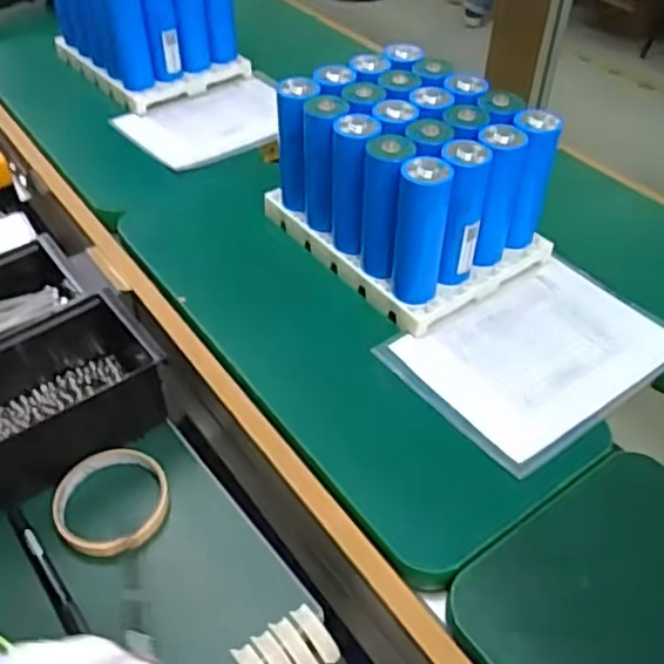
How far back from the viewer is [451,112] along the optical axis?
597 millimetres

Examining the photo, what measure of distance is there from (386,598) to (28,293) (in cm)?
43.6

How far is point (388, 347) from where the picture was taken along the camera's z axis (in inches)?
23.74

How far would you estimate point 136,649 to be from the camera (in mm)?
367

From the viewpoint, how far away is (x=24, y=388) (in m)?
0.605

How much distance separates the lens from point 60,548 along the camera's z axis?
0.509 m

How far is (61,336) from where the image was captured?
62.9 cm

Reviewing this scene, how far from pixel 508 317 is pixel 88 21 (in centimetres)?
65.1

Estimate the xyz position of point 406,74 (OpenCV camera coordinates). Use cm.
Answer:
(7.0, -24.0, 65.0)

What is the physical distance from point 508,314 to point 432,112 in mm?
192

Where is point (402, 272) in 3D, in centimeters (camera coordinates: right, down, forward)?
(6.1, -5.1, 59.9)

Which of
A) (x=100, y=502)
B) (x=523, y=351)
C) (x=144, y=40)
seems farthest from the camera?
(x=144, y=40)

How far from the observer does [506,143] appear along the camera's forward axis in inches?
22.35

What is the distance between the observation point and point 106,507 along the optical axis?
538 mm

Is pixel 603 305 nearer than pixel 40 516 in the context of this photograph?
No

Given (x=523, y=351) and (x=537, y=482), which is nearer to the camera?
(x=537, y=482)

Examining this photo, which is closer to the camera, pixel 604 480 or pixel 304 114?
pixel 604 480

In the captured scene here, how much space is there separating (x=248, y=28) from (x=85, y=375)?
0.884 meters

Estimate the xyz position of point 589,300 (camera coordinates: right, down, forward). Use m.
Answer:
(0.245, -0.030, 0.661)

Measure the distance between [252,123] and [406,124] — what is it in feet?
1.090

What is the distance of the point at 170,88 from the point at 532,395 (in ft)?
2.037

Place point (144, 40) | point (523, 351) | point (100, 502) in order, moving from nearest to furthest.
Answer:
point (100, 502) < point (523, 351) < point (144, 40)

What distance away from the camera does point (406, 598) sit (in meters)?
0.450
